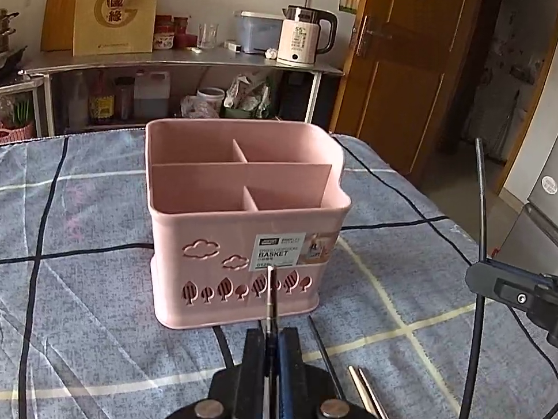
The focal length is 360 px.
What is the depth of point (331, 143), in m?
0.278
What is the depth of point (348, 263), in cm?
37.3
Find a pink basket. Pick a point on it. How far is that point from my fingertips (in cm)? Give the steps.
Where the fingertips would meet: at (268, 339), depth ~ 13.1 cm
Pink basket: at (240, 266), depth ~ 26.0 cm
Ahead = object depth - fingertip depth = 26.0 - 13.1 = 12.9 cm
Right of the fingertips ~ -2.1 cm
Down from the fingertips ~ -2.1 cm
Total distance = sqrt(ahead**2 + right**2 + down**2) = sqrt(12.9**2 + (-2.1)**2 + (-2.1)**2) = 13.2 cm
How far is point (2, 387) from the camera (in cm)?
19.4
